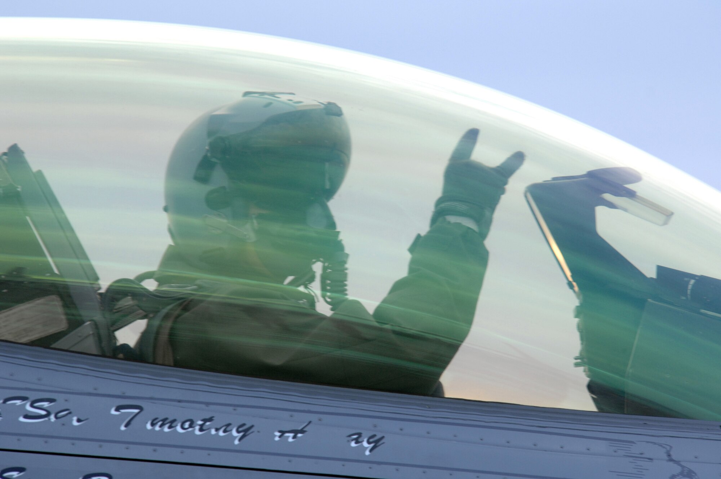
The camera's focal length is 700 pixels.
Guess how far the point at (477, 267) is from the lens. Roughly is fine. Around 104 centimeters
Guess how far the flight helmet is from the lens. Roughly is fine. Around 105 centimeters
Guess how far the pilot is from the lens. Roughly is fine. Around 102 centimeters
